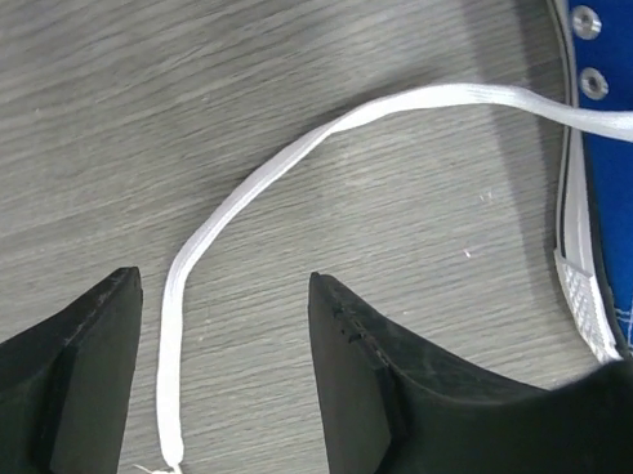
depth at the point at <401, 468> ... 72 mm
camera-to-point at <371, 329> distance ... 102 mm
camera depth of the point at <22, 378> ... 72 mm
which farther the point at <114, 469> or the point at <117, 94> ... the point at <117, 94>
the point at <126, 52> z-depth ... 173 mm
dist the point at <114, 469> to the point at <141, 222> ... 104 mm
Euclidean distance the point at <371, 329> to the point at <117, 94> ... 125 mm
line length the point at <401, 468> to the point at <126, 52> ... 152 mm
